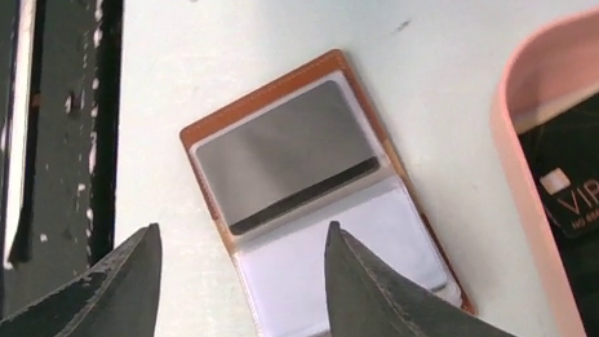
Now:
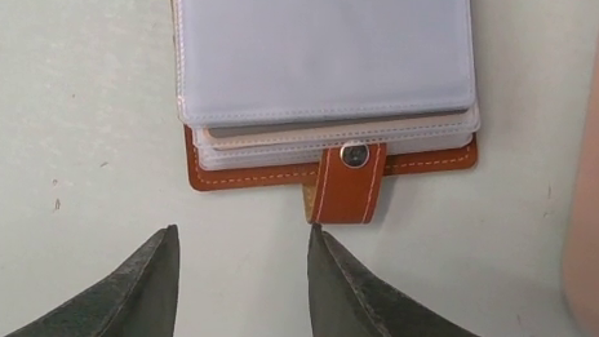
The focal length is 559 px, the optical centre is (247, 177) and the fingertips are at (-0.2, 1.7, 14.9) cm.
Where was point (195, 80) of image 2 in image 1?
[267, 321]
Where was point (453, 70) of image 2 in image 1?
[426, 264]
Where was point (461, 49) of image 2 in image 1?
[426, 250]
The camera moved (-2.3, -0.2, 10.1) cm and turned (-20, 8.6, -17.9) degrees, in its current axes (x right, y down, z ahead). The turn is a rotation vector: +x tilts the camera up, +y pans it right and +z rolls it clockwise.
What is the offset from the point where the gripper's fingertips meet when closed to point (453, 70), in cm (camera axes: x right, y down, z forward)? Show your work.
In image 1: (426, 264)
Lens distortion: small
With the camera's turn undone = (426, 264) rotated by (20, -8.6, 17.9) degrees = (333, 106)
Parallax in x = 333 − 453 = -120 px
Pixels from centre = 333 − 247 = 86 px
Depth = (focal length × move right − pixels from centre × move ahead) ÷ parallax = (559 × (-2.3) − 86 × 10.1) ÷ (-120) = (-1285.7 − 868.6) ÷ (-120) = -2154.3 ÷ (-120) = 18.0 cm
Right of the camera = (x − centre x) × depth ÷ focal length = (453 − 247) × 18.0 ÷ 559 = 6.6 cm
Down from the camera = (y − centre y) × depth ÷ focal length = (70 − 177) × 18.0 ÷ 559 = -3.4 cm
Offset = (right, down, depth) − fingertips = (6.6, -3.4, 18.0) − (-0.2, 1.7, 14.9) = (6.8, -5.1, 3.1) cm
Is that point where the fingertips would close? no
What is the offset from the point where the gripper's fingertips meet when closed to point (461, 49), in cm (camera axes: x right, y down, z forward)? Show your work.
In image 1: (426, 250)
Lens distortion: small
With the camera's turn undone = (426, 250) rotated by (20, -8.6, 17.9) degrees = (338, 94)
Parallax in x = 338 − 461 = -123 px
Pixels from centre = 338 − 247 = 91 px
Depth = (focal length × move right − pixels from centre × move ahead) ÷ parallax = (559 × (-2.3) − 91 × 10.1) ÷ (-123) = (-1285.7 − 919.1) ÷ (-123) = -2204.8 ÷ (-123) = 17.9 cm
Right of the camera = (x − centre x) × depth ÷ focal length = (461 − 247) × 17.9 ÷ 559 = 6.9 cm
Down from the camera = (y − centre y) × depth ÷ focal length = (49 − 177) × 17.9 ÷ 559 = -4.1 cm
Offset = (right, down, depth) − fingertips = (6.9, -4.1, 17.9) − (-0.2, 1.7, 14.9) = (7.1, -5.8, 3.0) cm
Is that point where the fingertips would close? no
